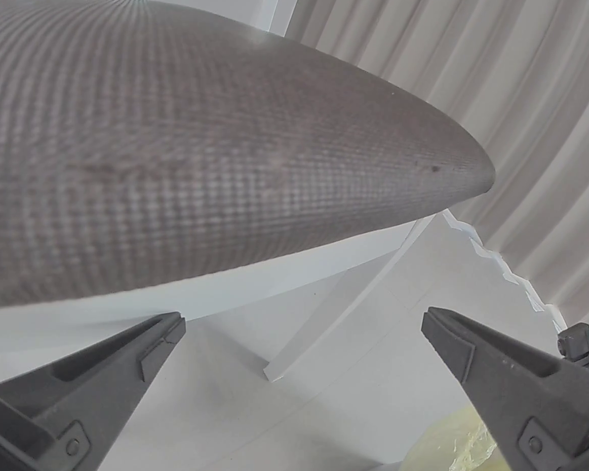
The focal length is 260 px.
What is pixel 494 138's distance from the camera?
0.958m

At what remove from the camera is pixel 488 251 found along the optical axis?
106.4 cm

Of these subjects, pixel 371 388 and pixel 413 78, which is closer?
pixel 371 388

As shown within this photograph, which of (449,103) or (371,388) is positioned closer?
(371,388)

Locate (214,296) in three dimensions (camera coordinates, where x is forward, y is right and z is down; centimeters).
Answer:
(11.5, -3.5, 2.8)

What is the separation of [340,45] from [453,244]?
1.359 metres

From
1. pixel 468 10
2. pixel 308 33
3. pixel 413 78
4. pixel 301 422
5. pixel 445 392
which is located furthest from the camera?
pixel 308 33

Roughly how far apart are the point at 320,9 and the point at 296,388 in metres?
2.072

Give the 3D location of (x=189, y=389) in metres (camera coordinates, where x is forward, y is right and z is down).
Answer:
(0.378, -0.164, 0.249)

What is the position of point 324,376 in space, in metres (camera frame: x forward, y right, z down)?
(0.472, 0.056, 0.267)

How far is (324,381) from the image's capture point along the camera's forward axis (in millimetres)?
465

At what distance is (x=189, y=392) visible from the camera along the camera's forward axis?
0.375 m

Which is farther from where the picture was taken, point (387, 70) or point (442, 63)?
point (387, 70)

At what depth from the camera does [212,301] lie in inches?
4.65

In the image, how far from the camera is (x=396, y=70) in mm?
1155

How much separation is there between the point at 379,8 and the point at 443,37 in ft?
1.478

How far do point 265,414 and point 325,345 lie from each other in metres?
0.181

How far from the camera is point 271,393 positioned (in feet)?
1.378

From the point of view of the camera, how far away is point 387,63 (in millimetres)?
1232

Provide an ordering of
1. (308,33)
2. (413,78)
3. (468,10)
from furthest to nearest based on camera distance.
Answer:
(308,33)
(413,78)
(468,10)

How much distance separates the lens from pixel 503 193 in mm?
998

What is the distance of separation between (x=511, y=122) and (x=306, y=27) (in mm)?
1518

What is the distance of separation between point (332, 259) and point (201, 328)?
0.389m
